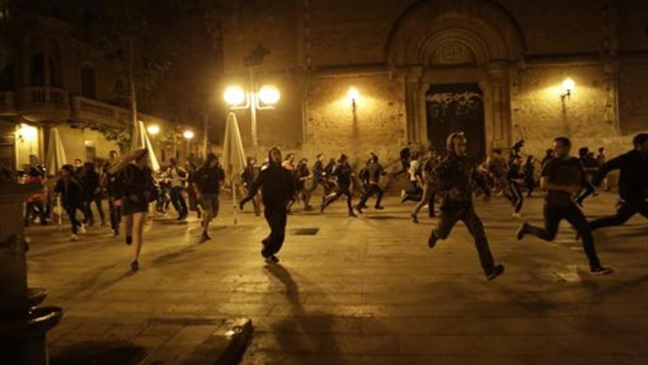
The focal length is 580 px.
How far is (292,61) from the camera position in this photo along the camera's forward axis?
78.0 feet

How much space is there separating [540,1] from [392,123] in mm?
7403

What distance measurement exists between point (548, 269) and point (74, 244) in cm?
881

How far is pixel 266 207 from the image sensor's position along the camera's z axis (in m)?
8.67

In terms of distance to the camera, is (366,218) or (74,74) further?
(74,74)

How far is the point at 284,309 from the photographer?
238 inches

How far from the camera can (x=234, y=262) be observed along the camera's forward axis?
883 centimetres

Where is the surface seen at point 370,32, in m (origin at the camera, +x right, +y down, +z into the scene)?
(1.87, -6.00, 23.14)

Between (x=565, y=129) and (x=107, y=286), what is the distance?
19.7 meters

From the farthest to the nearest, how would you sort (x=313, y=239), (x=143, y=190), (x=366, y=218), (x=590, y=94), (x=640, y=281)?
(x=590, y=94) > (x=366, y=218) > (x=313, y=239) > (x=143, y=190) > (x=640, y=281)

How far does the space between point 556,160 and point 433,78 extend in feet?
55.1

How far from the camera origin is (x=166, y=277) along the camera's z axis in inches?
309

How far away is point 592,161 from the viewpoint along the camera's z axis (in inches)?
699

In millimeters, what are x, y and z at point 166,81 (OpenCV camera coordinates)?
(-10497, -6698, 38500)

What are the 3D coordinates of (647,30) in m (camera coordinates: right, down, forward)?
(12.52, -5.90, 22.36)

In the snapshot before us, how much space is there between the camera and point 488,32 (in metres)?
22.6

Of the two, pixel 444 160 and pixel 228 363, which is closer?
pixel 228 363

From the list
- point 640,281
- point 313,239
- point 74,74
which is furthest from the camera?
point 74,74

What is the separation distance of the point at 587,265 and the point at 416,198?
922 centimetres

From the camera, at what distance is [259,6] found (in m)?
23.8

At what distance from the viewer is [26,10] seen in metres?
25.3

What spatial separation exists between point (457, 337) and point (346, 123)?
1857 cm

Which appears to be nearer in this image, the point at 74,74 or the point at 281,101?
the point at 281,101
